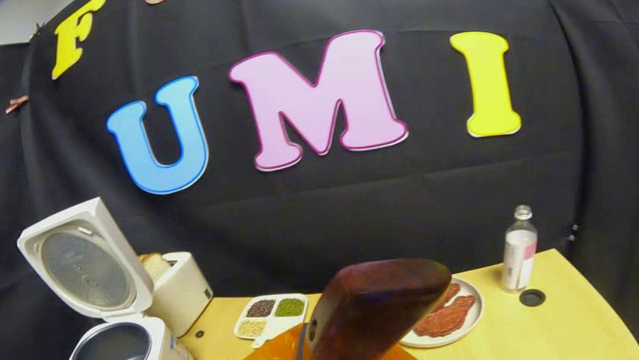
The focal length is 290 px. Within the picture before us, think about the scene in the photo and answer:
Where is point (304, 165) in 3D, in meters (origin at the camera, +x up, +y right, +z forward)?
(0.038, -0.035, 0.655)

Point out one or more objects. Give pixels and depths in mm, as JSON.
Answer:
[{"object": "white box", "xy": [183, 286], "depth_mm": 568}, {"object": "bottle", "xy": [520, 246], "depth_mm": 390}]

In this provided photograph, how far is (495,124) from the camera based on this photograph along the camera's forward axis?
581 millimetres

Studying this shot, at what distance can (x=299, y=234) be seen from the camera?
0.696 meters

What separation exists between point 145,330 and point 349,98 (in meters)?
0.666

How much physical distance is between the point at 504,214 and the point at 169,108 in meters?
0.938

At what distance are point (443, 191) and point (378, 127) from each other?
9.36 inches

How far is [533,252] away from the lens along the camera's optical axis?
15.07 inches

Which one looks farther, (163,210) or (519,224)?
(163,210)

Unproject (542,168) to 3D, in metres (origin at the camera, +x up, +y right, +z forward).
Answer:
(0.053, 0.607, 0.587)

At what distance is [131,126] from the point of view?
2.050 ft

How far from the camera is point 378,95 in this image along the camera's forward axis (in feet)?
1.969

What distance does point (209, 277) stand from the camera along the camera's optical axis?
0.751 m

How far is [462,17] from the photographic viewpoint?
20.56 inches

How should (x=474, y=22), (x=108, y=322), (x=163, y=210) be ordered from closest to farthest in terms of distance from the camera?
1. (x=108, y=322)
2. (x=474, y=22)
3. (x=163, y=210)

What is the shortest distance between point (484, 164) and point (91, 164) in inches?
43.19

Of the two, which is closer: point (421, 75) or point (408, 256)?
point (421, 75)

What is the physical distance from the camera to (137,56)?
578 millimetres
